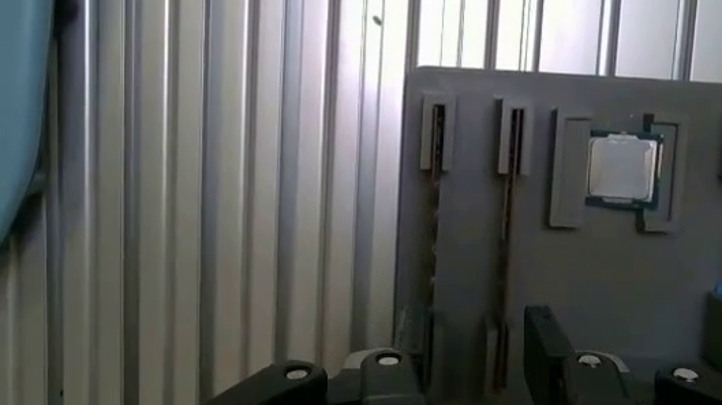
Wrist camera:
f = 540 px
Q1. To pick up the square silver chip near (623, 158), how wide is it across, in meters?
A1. ~0.032 meters.

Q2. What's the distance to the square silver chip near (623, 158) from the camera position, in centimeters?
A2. ~26.2 centimeters.

